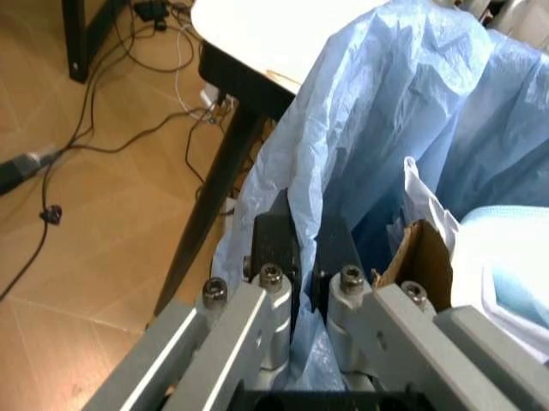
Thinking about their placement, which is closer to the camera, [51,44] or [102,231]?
[102,231]

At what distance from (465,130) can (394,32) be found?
0.08m

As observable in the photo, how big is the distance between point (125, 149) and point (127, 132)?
0.07 metres

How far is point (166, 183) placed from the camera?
106.0 centimetres

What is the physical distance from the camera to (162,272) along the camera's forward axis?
2.997 ft

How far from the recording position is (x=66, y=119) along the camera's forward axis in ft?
3.25

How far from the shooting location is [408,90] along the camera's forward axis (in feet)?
0.46

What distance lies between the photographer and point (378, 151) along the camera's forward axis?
6.33 inches

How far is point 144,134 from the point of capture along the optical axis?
1.11 meters

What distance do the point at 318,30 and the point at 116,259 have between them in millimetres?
809

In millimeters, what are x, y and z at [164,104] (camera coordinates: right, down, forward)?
(-478, -347, 1217)

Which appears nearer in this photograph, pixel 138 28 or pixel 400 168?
pixel 400 168

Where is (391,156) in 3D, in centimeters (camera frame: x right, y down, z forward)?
(6.9, -2.3, 16.1)

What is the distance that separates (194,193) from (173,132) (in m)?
0.24

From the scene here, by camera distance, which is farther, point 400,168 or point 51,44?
point 51,44

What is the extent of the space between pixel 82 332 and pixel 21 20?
3.243 ft

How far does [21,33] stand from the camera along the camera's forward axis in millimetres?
1058

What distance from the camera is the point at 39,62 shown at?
1.04 meters

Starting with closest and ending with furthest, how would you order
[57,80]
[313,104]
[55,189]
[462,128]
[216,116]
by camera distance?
[313,104] → [462,128] → [55,189] → [57,80] → [216,116]

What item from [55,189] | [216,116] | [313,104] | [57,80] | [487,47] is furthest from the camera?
[216,116]

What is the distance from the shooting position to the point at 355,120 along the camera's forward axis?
0.15 meters

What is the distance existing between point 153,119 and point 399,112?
118.4cm

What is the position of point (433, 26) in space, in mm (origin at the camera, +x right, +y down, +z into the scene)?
(76, -65, 130)
